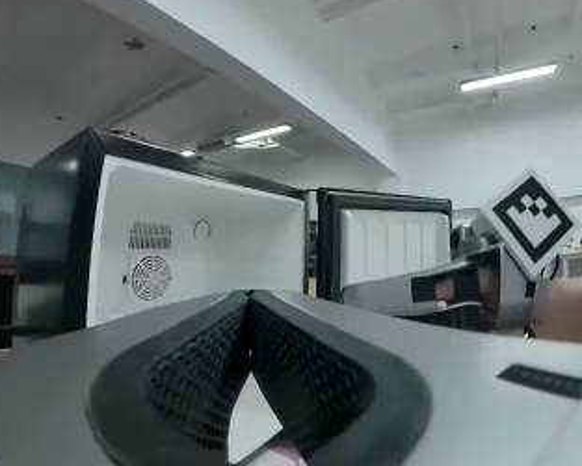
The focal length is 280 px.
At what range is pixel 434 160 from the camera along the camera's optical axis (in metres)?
4.322

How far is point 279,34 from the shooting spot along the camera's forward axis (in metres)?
1.795

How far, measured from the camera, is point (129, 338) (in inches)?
2.90

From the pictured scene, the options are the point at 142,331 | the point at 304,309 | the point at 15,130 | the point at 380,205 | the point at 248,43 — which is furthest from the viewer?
the point at 15,130

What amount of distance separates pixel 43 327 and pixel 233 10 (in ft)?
6.138

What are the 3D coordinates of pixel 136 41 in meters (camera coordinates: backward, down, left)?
(-2.088, -1.857, 1.530)

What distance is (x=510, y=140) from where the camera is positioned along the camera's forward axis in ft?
12.030

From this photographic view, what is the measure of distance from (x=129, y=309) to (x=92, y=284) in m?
0.265

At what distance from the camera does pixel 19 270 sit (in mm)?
320

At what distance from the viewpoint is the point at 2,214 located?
3324 millimetres

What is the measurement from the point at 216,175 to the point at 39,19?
3079 mm

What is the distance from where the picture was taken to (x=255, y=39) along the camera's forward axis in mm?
1554

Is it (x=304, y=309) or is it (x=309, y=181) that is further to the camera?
(x=309, y=181)

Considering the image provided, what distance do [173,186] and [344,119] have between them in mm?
2834

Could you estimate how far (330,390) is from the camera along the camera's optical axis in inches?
3.14

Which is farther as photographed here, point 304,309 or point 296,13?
point 296,13

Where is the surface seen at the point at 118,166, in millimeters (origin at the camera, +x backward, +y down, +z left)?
(-223, -55, 158)

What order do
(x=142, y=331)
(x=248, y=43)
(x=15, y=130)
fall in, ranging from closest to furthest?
(x=142, y=331)
(x=248, y=43)
(x=15, y=130)

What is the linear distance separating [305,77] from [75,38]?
7.827ft

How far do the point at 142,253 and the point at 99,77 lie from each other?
3503 millimetres

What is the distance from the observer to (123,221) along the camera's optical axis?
42.6cm

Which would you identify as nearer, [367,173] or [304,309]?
[304,309]

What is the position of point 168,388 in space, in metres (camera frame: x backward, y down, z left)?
(-0.070, 0.044, 0.031)
